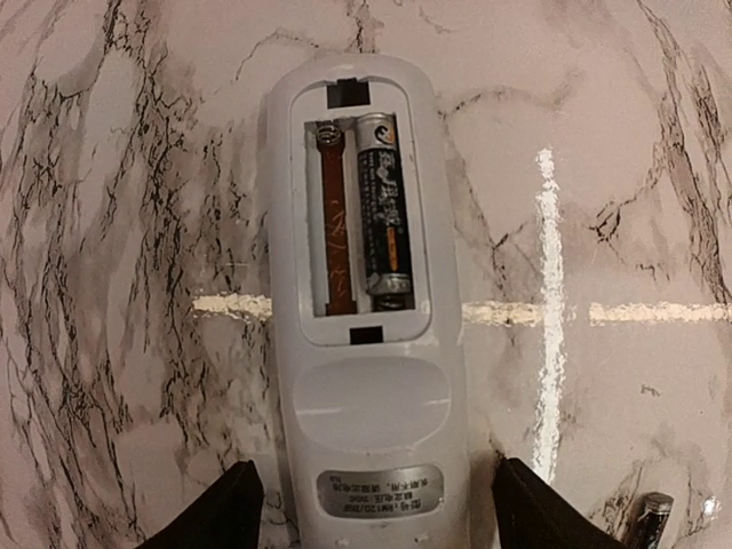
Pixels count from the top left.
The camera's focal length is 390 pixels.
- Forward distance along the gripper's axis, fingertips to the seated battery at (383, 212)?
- 1.7 cm
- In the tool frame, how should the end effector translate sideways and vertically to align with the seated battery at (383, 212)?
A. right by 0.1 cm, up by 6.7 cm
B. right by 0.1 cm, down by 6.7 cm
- A
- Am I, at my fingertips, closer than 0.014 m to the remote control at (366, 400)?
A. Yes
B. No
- B
